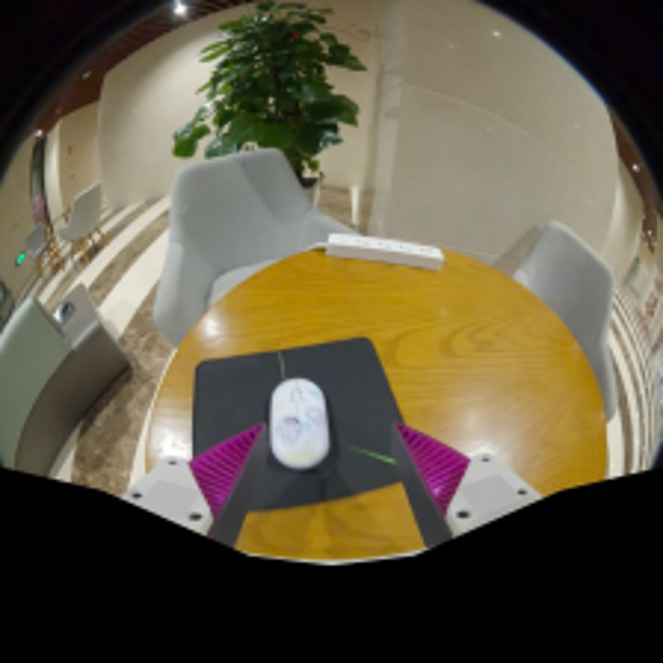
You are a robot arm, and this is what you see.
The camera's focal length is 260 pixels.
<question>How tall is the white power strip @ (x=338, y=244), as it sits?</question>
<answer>Approx. 2.9 centimetres</answer>
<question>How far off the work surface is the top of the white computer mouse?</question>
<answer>Approx. 3.0 centimetres</answer>
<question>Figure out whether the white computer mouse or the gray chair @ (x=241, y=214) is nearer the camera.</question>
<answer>The white computer mouse</answer>
